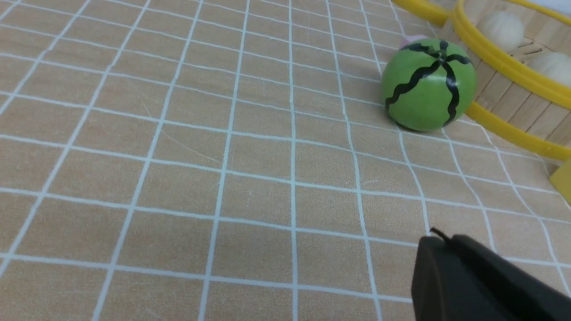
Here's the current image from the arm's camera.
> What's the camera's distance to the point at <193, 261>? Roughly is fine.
9 inches
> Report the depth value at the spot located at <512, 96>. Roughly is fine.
14 inches
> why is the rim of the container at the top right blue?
It isn't blue, the rim is yellow.
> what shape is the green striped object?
Round, like a ball
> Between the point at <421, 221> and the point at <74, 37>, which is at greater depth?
the point at <74, 37>
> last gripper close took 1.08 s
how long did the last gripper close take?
1.08 s
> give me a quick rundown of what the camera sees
A brown surface with a grid of pale lines fills most of the view. Toward the upper right there's a green object with dark stripes, next to a yellow-rimmed container holding whitish items. A dark gripper part pokes in at the bottom right.
